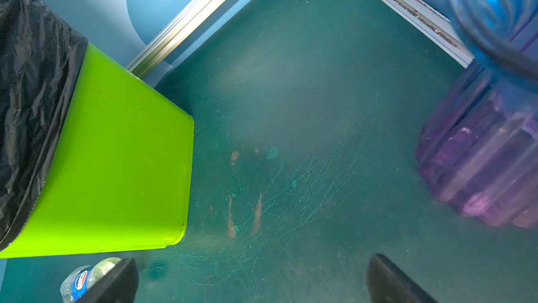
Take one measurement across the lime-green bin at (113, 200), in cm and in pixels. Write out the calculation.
Actual size ≈ 20.3 cm
Opposite edges: (54, 157), (186, 219)
Size in pixels = √((186 - 54)² + (219 - 157)²) = 146 px
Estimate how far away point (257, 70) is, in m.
0.426
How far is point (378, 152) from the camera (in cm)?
27.7
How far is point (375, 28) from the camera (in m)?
0.331
